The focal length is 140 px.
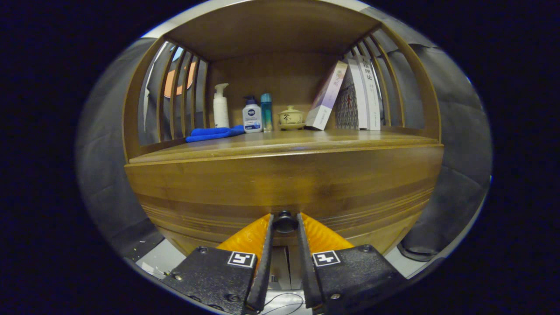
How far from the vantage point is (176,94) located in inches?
9.34

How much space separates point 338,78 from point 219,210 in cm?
38.7

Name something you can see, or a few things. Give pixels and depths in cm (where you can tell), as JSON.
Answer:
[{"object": "white lotion bottle", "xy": [252, 116], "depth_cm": 40.8}, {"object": "white pump bottle", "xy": [221, 107], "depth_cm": 36.0}, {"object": "small lidded cup", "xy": [291, 117], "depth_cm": 37.7}, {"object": "blue cloth", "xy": [211, 133], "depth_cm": 31.7}, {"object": "wooden countertop", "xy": [297, 142]}]

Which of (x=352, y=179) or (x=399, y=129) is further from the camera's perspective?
(x=399, y=129)

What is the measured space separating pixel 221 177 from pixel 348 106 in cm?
36.4

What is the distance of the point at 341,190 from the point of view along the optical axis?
0.140 metres

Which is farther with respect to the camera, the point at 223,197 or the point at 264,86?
the point at 264,86

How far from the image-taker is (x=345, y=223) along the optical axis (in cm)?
15.1

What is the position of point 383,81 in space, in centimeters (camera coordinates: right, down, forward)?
(24.6, -22.2, 22.1)

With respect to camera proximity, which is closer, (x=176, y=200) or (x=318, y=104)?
(x=176, y=200)

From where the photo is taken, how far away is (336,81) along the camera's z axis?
0.274 meters

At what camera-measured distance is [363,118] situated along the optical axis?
29.4cm

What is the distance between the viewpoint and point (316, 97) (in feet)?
1.316

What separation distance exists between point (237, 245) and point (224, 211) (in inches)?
2.77

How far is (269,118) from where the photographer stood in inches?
16.66

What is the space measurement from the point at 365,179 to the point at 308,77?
1.441 ft

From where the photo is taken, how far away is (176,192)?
13.6 centimetres

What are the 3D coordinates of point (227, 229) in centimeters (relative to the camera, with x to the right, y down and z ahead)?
(-7.3, 10.3, 15.0)
